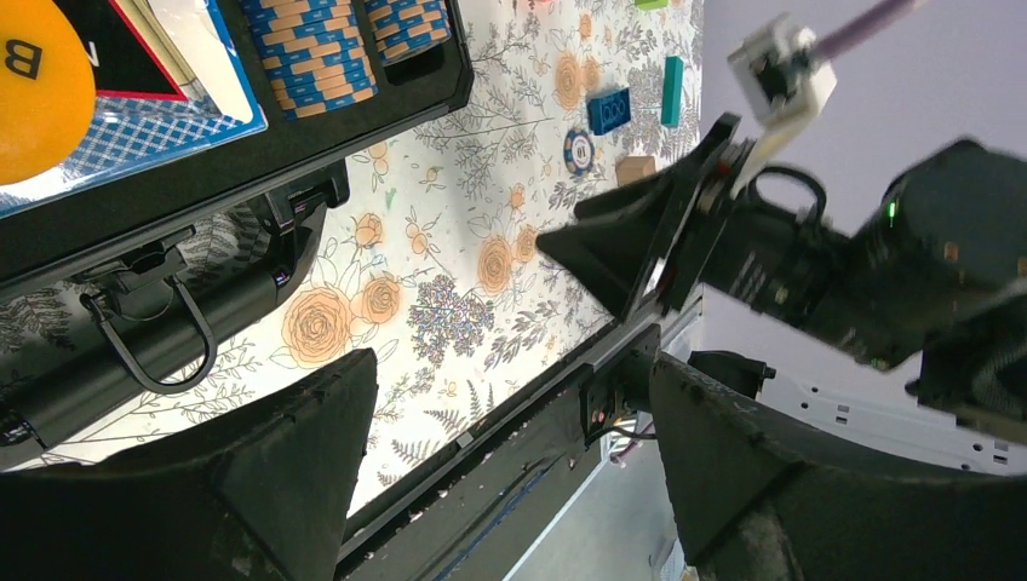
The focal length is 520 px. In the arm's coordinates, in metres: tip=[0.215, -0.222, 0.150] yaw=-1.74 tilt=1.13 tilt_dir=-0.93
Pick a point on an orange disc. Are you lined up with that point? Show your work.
Orange disc: pixel (47, 87)
Spot straight below the gripper: (270, 313)
Offset right in the image ≈ -0.079 m
Offset up in the image ≈ 0.068 m
Image right, in the arm's axes = (cos(yaw), sin(yaw)) = (cos(-1.74), sin(-1.74)) = (-0.168, -0.986)
Image up, in the arm's axes = (-sin(yaw), cos(yaw)) = (0.986, -0.168)
Move = offset right · image right + offset up · image up = -0.079 · (-0.168, -0.986) + 0.068 · (0.986, -0.168) = (0.080, 0.066) m
Goal = tip + move = (0.215, -0.222) + (0.080, 0.066) = (0.295, -0.156) m
Distance to move = √(0.080² + 0.066²) = 0.104 m
Lined up (within 0.02 m)? 0.104 ≥ 0.02, so no
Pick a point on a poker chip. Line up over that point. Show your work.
Poker chip: pixel (579, 150)
Spot straight below the gripper: (270, 313)
Offset right in the image ≈ 0.302 m
Offset up in the image ≈ 0.094 m
Image right, in the arm's axes = (cos(yaw), sin(yaw)) = (cos(-1.74), sin(-1.74)) = (-0.168, -0.986)
Image up, in the arm's axes = (-sin(yaw), cos(yaw)) = (0.986, -0.168)
Move = offset right · image right + offset up · image up = 0.302 · (-0.168, -0.986) + 0.094 · (0.986, -0.168) = (0.042, -0.314) m
Goal = tip + move = (0.215, -0.222) + (0.042, -0.314) = (0.257, -0.536) m
Distance to move = √(0.042² + (-0.314)²) = 0.317 m
Lined up already (within 0.02 m)? 0.317 ≥ 0.02, so no
